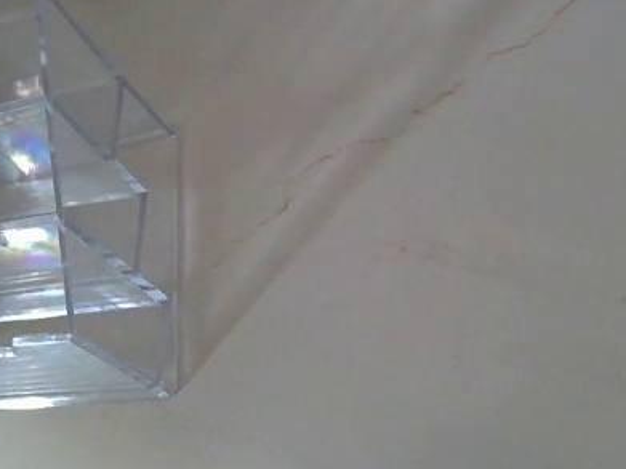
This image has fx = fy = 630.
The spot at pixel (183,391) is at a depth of 208 millimeters.
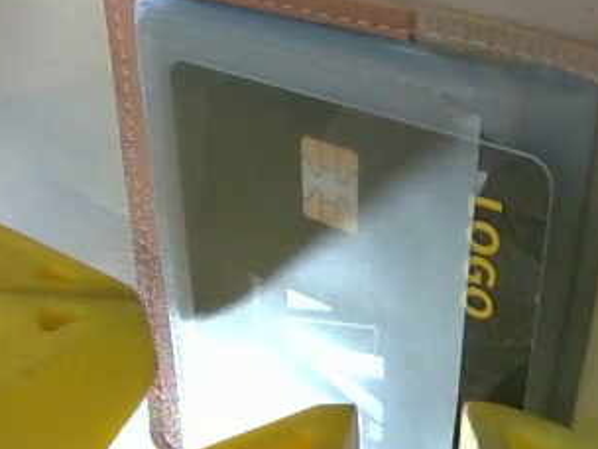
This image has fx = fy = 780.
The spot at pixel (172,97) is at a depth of 111 millimeters.
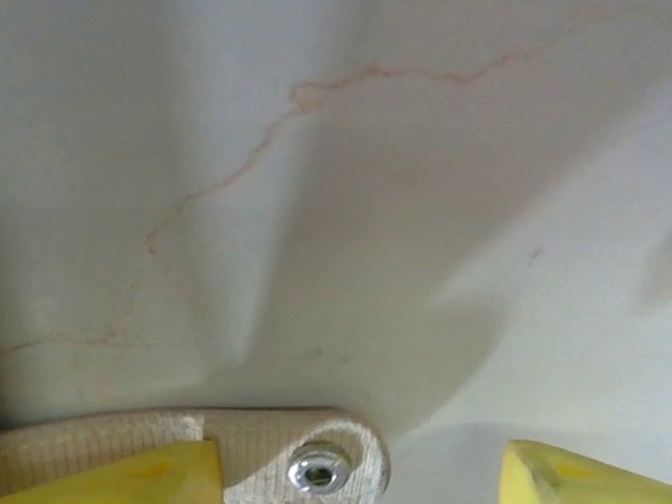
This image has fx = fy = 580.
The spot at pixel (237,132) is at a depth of 73 millimeters.
